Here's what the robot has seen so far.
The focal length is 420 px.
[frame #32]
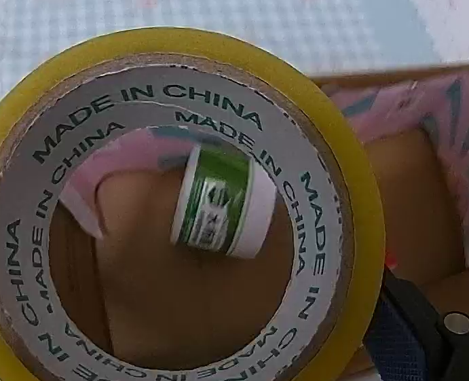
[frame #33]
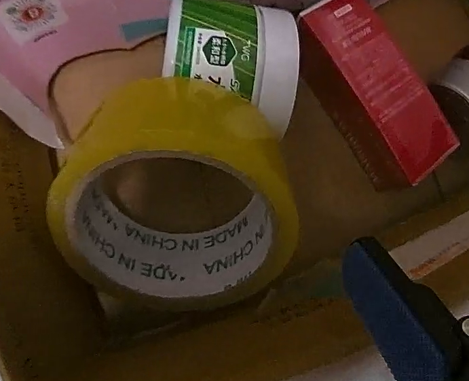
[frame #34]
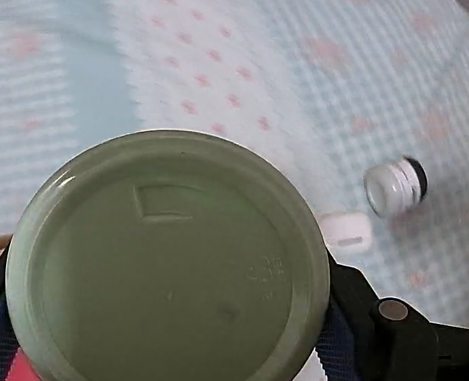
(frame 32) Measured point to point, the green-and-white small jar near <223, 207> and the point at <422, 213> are 0.19 m apart.
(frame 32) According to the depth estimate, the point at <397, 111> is 0.30 m from the camera.
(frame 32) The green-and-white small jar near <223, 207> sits 0.25 m from the camera.
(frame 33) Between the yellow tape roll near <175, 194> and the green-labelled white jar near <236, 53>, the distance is 0.09 m.
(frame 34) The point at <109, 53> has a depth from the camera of 0.44 m.
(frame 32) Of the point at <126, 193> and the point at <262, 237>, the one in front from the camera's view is the point at <262, 237>.
